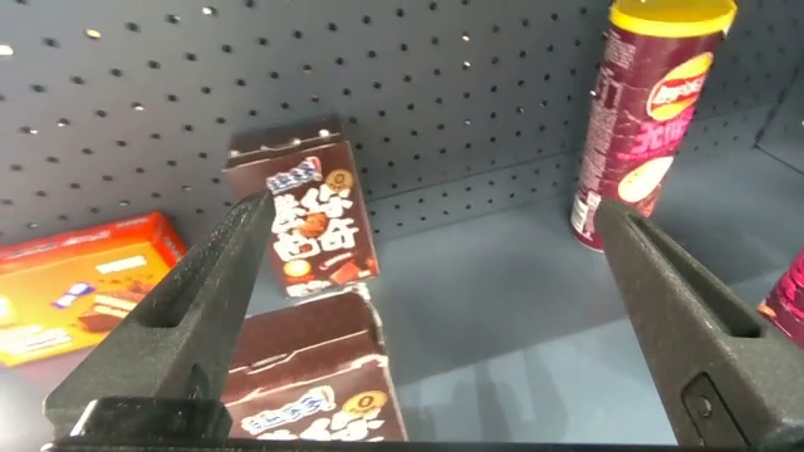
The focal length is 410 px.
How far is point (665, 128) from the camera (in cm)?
29.7
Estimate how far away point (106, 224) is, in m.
0.343
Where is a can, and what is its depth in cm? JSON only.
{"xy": [668, 32], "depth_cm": 25.2}
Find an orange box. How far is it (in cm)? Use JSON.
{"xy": [79, 275], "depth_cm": 31.7}
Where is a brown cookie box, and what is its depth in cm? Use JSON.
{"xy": [308, 391], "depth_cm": 16.3}
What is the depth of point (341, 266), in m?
0.378
